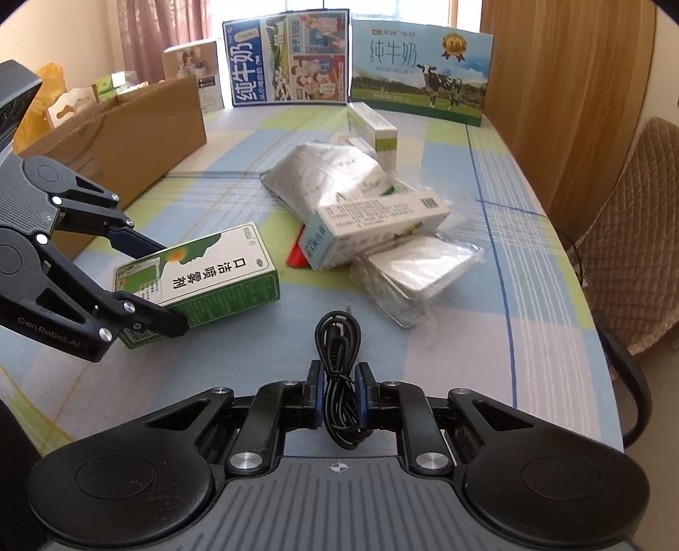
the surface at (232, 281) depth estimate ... 188 mm
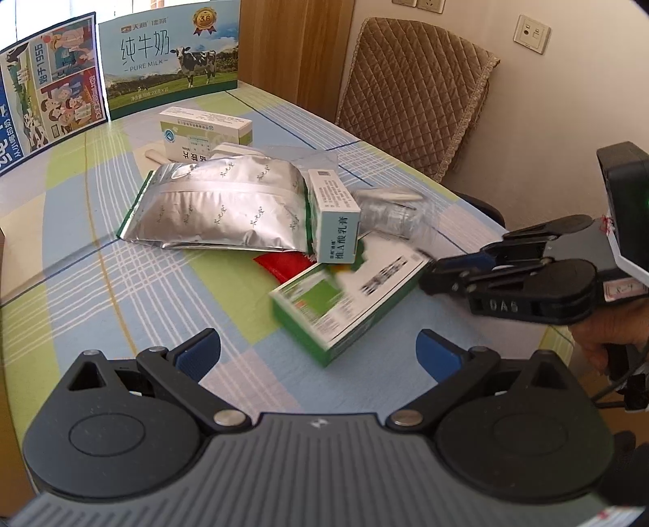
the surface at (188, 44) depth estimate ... 420 mm
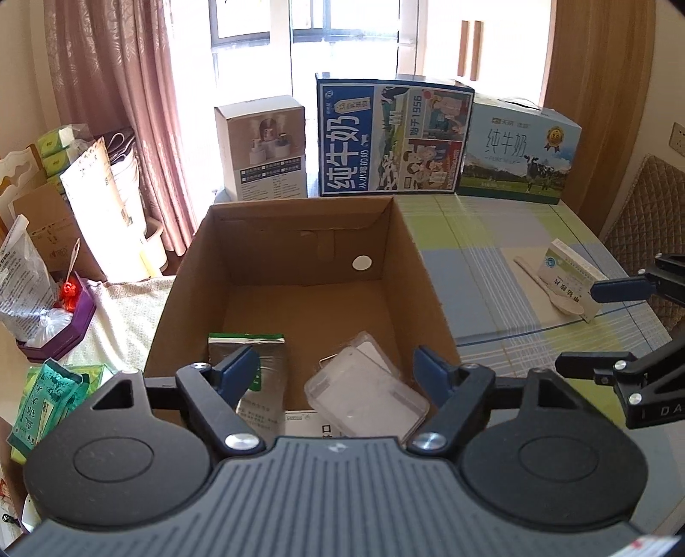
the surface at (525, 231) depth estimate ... 535 mm
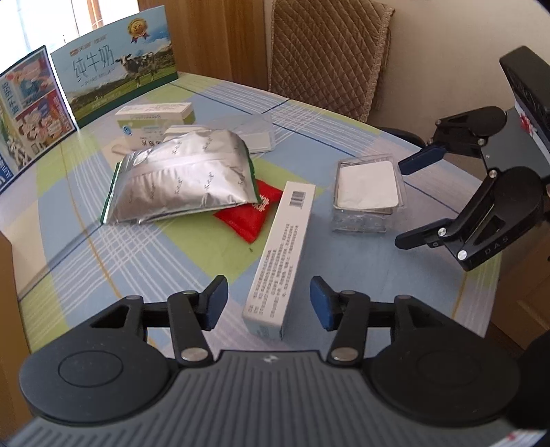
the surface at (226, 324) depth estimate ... 182 mm
